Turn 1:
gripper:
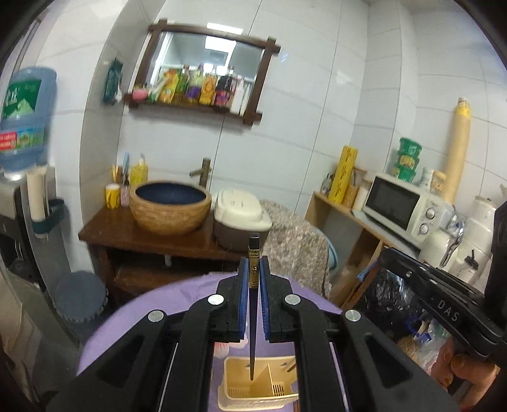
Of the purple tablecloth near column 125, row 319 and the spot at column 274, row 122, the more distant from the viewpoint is the spot at column 274, row 122.
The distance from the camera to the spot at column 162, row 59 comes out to 28.9 inches.
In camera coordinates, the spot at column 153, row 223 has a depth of 26.5 inches.
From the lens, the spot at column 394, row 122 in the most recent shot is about 32.7 inches away.
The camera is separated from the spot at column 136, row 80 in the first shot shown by 28.4 inches.
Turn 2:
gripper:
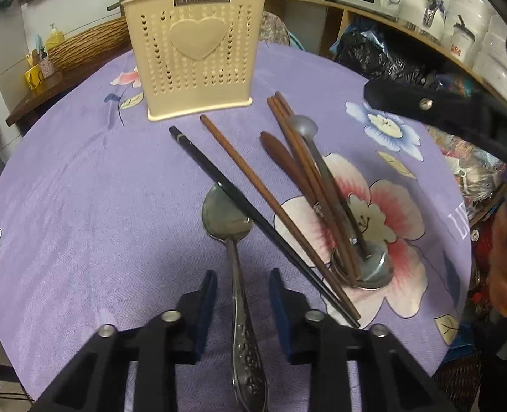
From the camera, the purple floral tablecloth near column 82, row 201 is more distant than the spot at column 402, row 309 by 1.1 inches.
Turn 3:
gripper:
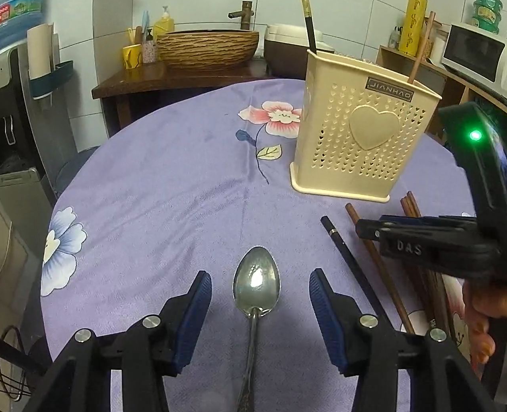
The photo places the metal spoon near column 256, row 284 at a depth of 6.9 inches.
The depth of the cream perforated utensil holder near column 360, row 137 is 8.8 inches.
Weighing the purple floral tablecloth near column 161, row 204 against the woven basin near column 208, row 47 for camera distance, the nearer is the purple floral tablecloth.
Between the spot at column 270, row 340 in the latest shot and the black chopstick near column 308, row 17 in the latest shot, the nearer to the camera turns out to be the spot at column 270, row 340 in the latest shot.
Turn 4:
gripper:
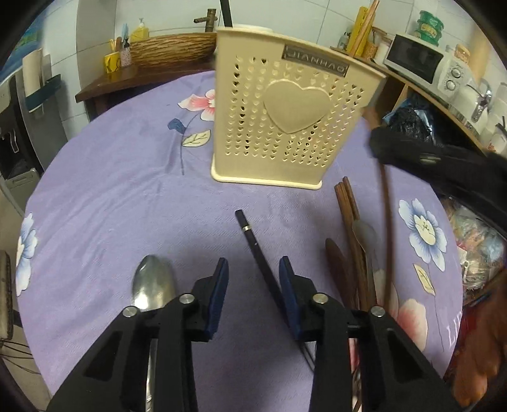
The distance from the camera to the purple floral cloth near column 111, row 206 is 6.4 inches.
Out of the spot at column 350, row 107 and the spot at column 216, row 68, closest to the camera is the spot at column 216, row 68.
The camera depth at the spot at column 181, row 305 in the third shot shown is 3.4 inches.
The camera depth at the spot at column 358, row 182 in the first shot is 41.7 inches.
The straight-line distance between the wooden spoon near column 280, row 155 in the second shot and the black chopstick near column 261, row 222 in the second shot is 2.7 inches.
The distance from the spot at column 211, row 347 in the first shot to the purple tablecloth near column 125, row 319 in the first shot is 17.6 inches.
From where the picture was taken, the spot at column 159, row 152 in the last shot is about 8.5 inches away.
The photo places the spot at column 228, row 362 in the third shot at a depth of 5.6 inches.
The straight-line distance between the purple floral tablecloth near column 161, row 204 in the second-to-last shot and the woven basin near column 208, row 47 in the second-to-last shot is 24.9 inches.
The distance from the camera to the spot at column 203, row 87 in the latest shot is 14.2 inches.
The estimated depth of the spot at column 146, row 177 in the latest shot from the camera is 7.5 inches.
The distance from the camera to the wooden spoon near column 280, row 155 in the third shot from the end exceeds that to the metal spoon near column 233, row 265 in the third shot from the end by 2.3 inches.
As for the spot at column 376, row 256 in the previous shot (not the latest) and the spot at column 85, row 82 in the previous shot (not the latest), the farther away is the spot at column 85, row 82 in the previous shot (not the latest).
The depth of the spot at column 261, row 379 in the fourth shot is 4.0 inches.
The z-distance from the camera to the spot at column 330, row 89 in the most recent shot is 4.8 inches.
